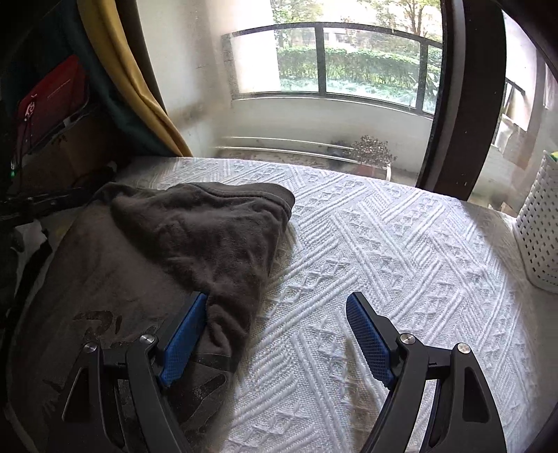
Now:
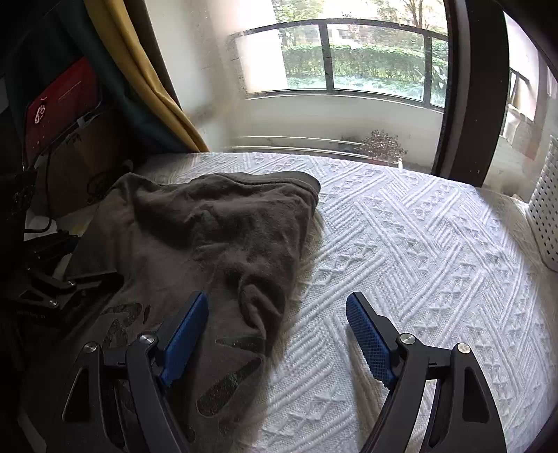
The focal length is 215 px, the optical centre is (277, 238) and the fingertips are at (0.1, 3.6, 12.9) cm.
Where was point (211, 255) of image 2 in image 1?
[180, 269]
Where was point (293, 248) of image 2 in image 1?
[260, 266]
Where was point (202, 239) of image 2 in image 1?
[171, 251]
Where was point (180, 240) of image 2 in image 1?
[151, 250]
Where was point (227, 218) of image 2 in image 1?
[195, 232]
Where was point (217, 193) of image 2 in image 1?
[189, 204]
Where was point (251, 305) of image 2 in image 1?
[215, 324]
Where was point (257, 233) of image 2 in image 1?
[223, 252]
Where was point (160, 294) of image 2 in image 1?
[131, 305]
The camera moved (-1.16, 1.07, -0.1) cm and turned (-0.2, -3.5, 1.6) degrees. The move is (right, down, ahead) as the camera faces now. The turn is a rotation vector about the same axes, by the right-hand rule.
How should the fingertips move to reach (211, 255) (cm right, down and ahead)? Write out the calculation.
In image 1: (180, 269)
Lens distortion: too large to triangulate
Depth ≈ 13.3 cm
Right of the camera = (x - centre x) · depth / focal length = (211 - 277) · 13.3 / 215 = -4.1 cm
Down from the camera = (y - centre y) · depth / focal length = (255 - 238) · 13.3 / 215 = 1.1 cm
From the fingertips = (right, down, depth) - fingertips = (-4.1, 1.1, 13.3) - (0.1, 3.6, 12.9) = (-4.2, -2.5, 0.4) cm
Would closing now pinch that exact spot? no
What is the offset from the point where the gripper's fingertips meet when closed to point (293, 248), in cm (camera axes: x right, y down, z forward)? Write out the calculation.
In image 1: (260, 266)
Lens distortion: small
With the camera's turn undone = (260, 266) rotated by (0.2, 3.5, -1.6) degrees = (274, 265)
Disparity in x = 274 - 293 = -19 px
Pixels from centre = 274 - 277 = -3 px
Depth = (focal length · move right - pixels from centre · move ahead) / disparity = (215 · (-1.16) - (-3) · (-0.1)) / (-19) = (-249.4 - 0.3) / (-19) = -249.7 / (-19) = 13.1 cm
Right of the camera = (x - centre x) · depth / focal length = (293 - 277) · 13.1 / 215 = 1.0 cm
Down from the camera = (y - centre y) · depth / focal length = (248 - 238) · 13.1 / 215 = 0.6 cm
From the fingertips = (right, down, depth) - fingertips = (1.0, 0.6, 13.1) - (0.1, 3.6, 12.9) = (0.9, -3.0, 0.2) cm
Would closing now pinch that exact spot? no
